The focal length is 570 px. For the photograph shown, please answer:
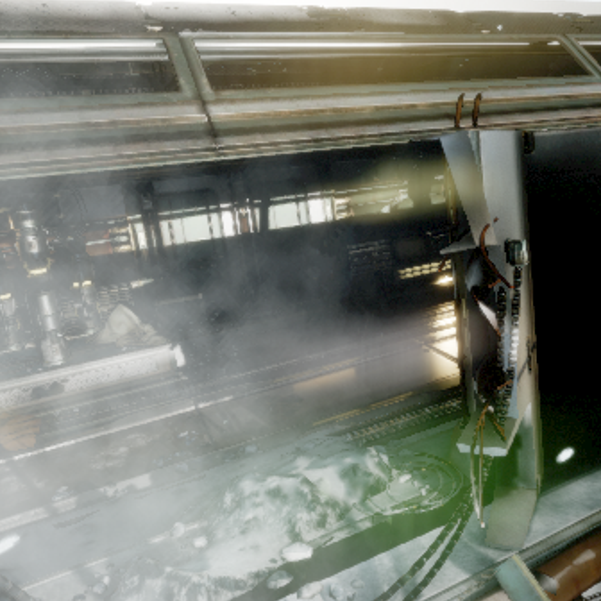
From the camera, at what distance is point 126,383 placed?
9.51 m

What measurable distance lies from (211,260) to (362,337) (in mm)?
3541

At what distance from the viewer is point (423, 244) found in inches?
473

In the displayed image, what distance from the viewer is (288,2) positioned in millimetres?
6156

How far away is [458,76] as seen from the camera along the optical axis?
366 inches

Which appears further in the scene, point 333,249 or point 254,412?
point 333,249

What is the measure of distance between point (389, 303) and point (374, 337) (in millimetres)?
1215

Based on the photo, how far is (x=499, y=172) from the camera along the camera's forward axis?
10.5ft

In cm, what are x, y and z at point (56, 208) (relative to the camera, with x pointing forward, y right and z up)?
(1078, -412, 166)

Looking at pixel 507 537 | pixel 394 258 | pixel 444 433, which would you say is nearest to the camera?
pixel 507 537

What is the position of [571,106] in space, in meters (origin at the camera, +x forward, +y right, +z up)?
(4.36, 2.26, 1.62)

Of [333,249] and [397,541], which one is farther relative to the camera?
[333,249]

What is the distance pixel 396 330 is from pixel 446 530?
266 inches

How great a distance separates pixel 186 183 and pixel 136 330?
288 cm

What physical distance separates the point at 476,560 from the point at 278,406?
4366 millimetres

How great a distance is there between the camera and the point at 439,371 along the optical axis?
8053 mm

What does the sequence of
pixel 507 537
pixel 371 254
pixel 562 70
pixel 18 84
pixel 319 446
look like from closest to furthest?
pixel 507 537 → pixel 319 446 → pixel 18 84 → pixel 562 70 → pixel 371 254

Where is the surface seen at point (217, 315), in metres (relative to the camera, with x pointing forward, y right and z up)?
(11.06, -1.44, -0.24)

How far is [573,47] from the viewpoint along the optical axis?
4951 mm

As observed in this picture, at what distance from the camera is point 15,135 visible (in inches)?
131

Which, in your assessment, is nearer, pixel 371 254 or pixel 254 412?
pixel 254 412

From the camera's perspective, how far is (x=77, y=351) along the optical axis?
10356mm

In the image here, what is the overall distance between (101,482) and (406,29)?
5859 millimetres
